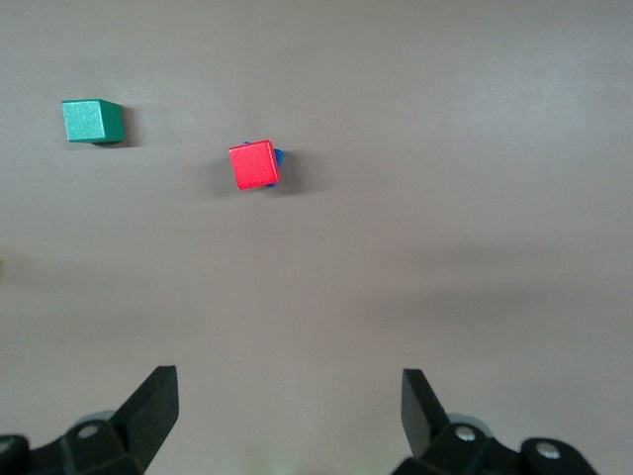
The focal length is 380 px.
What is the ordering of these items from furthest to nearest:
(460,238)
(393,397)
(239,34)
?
(393,397) → (460,238) → (239,34)

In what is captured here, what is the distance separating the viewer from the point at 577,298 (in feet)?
1.93

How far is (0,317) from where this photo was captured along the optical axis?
577mm

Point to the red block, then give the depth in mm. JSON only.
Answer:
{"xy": [254, 164], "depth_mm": 450}

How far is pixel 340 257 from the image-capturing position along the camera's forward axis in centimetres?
56.9

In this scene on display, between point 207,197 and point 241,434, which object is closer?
point 207,197

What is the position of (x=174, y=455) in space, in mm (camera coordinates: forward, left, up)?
(628, 239, -359)

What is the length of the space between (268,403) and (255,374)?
0.05 metres

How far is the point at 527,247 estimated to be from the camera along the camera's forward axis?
57.0 centimetres

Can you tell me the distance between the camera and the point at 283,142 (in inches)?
21.11

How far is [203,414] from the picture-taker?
614 millimetres

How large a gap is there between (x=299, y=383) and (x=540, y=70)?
578 millimetres

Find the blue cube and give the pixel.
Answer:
[277,156]

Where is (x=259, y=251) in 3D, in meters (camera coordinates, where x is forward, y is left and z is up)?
(0.565, 0.088, -0.019)

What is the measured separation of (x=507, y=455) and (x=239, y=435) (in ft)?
2.00

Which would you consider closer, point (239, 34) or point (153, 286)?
point (239, 34)

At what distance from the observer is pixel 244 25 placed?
0.51 meters

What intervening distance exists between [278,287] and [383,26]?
1.288 ft

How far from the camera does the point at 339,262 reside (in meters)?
0.57
